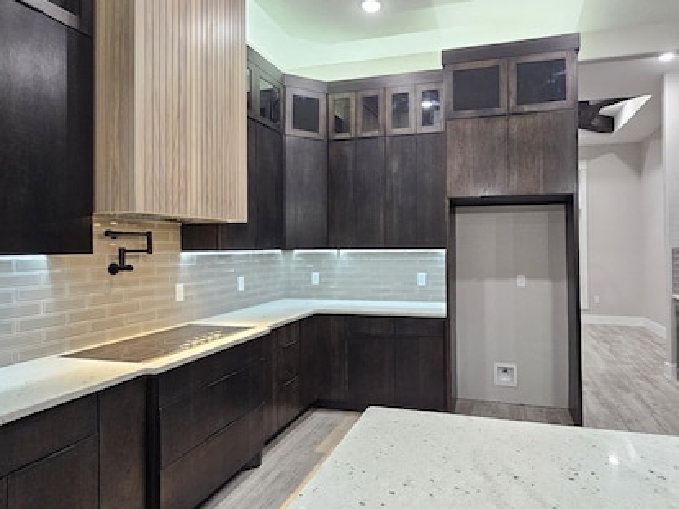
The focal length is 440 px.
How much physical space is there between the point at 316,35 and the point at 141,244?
238cm

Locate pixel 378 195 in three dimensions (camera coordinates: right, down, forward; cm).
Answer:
(35, -51, 378)

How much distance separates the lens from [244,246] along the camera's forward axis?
10.7 feet

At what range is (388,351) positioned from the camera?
355 cm

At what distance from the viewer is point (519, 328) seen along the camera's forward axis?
12.1ft

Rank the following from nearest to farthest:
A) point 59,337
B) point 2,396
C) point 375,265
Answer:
1. point 2,396
2. point 59,337
3. point 375,265

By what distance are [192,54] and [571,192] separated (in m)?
2.66

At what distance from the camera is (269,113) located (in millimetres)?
3544

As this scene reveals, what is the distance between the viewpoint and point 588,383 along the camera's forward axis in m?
4.25

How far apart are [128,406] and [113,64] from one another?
5.11ft

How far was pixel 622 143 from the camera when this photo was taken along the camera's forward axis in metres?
6.86

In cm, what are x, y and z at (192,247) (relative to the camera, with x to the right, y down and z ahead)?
(-96, -5, 310)

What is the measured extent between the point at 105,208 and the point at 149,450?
1.13 metres

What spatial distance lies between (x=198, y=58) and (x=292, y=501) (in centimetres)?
250

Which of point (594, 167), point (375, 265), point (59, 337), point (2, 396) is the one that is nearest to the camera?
point (2, 396)

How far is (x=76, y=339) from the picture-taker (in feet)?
7.90

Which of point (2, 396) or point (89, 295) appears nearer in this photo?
point (2, 396)

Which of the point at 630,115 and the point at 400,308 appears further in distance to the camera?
the point at 630,115

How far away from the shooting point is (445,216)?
3.50 metres

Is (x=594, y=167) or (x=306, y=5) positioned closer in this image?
(x=306, y=5)

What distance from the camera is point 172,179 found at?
2.44 metres

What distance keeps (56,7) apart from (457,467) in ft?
7.79

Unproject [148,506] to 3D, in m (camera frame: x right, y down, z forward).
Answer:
(-0.84, 1.13, 2.14)
